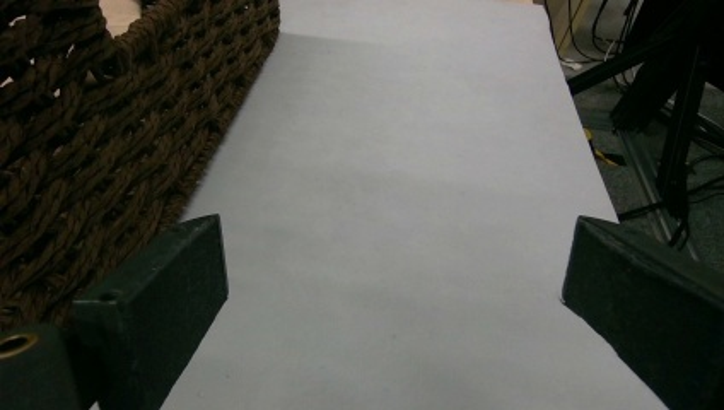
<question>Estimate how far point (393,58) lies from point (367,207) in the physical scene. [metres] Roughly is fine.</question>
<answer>0.13 m</answer>
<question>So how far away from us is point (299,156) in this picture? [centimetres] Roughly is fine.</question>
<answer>20 cm</answer>
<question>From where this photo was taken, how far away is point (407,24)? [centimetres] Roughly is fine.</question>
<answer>29 cm</answer>
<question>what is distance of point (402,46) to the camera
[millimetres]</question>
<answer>272 mm</answer>
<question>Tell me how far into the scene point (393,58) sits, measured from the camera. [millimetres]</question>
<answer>262 mm</answer>
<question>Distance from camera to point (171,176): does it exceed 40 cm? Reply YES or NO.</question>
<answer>NO</answer>
